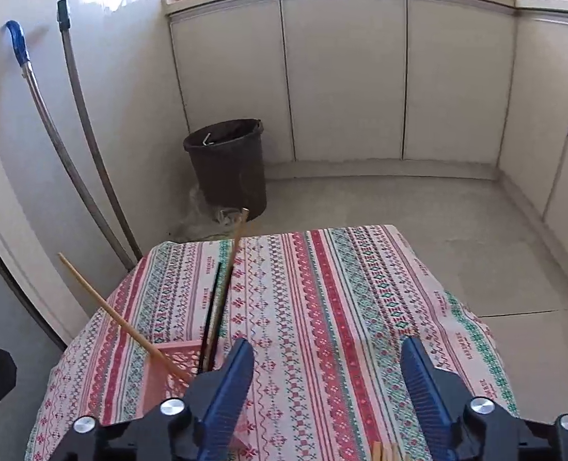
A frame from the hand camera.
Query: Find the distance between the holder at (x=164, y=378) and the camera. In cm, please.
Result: Depth: 25.7cm.
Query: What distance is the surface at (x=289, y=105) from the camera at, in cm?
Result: 104.3cm from the camera.
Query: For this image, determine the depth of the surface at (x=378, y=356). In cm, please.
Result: Close to 31.6cm.
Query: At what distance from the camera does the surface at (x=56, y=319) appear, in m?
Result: It's 0.407m away.
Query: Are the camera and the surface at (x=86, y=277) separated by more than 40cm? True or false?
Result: true
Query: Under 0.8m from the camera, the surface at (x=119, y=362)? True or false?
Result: true
